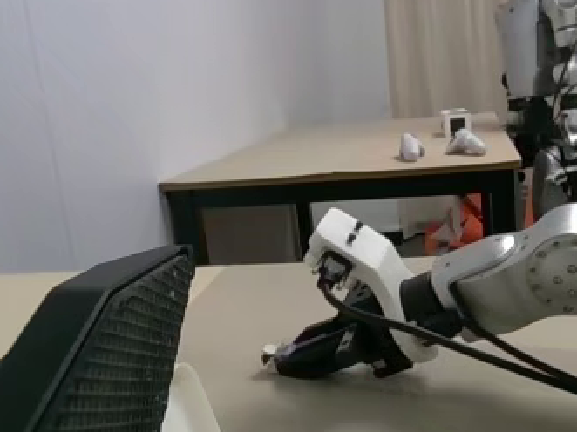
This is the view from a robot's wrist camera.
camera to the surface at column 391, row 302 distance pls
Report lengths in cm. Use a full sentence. From where the picture was taken, the surface at column 391, row 302 is about 44.9 cm away.
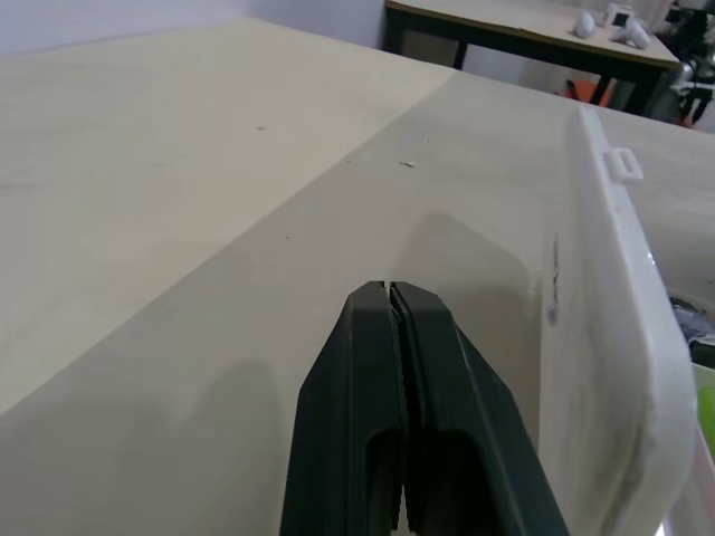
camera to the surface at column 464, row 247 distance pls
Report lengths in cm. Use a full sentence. From where the picture was taken, the surface at column 464, row 247 is about 26.5 cm away.
